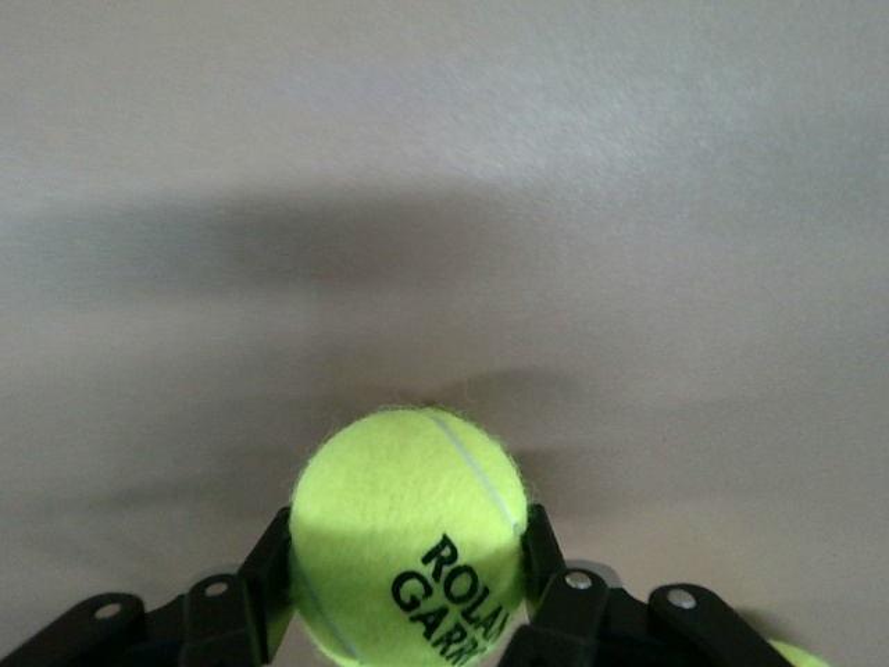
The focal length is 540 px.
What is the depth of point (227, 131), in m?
0.15
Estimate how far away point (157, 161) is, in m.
0.15
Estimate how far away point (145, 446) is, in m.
0.18
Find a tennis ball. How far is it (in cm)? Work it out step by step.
Location: (409, 507)
Opposite edges: (292, 537), (520, 537)
Size in pixels = 520 − 292 = 228 px
Physical size ≈ 5.5 cm
Depth = focal length × physical size ÷ size in pixels = 540 × 5.5 ÷ 228 = 13.0 cm
